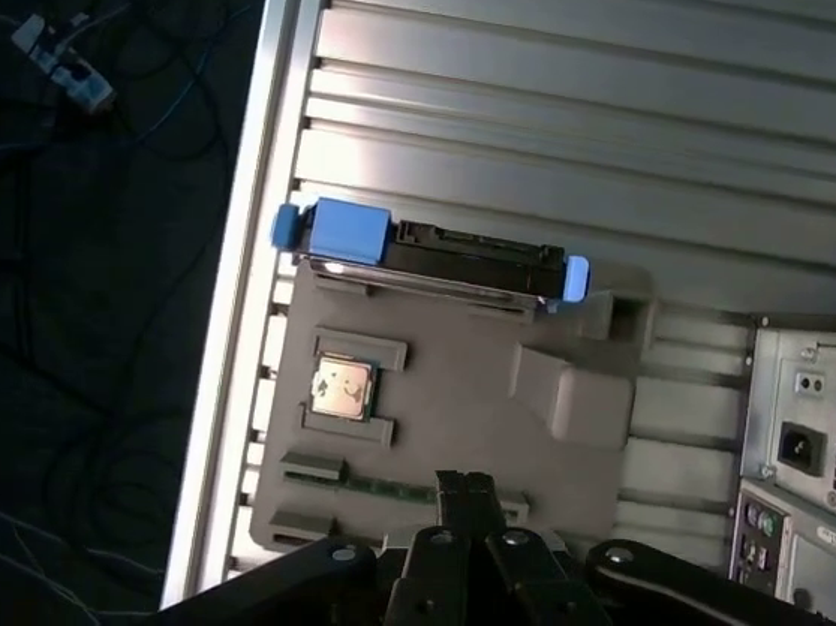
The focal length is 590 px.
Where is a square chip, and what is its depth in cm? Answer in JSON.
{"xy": [342, 382], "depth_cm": 34.7}
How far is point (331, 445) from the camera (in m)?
0.355
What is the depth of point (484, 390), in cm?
36.0
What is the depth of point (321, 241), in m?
0.211
